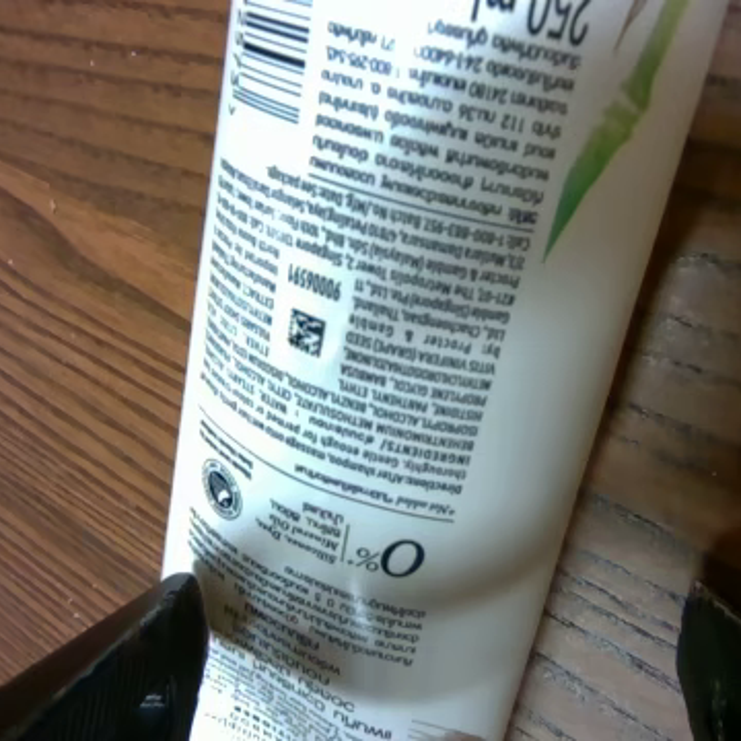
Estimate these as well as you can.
[request] What depth does the camera see the tube located at (451, 134) at?
[A] 3.8 centimeters [B] 6.0 centimeters
[reply] B
[request] The barcode located at (268, 62), left or right of the fingertips, and how much?
[reply] Left: 1.6 centimeters.
[request] If I want the fingers aimed exactly at the tube located at (451, 134), how do I shift them without going forward?
[A] right: 0.1 centimeters, down: 6.5 centimeters [B] right: 0.1 centimeters, up: 6.5 centimeters
[reply] B
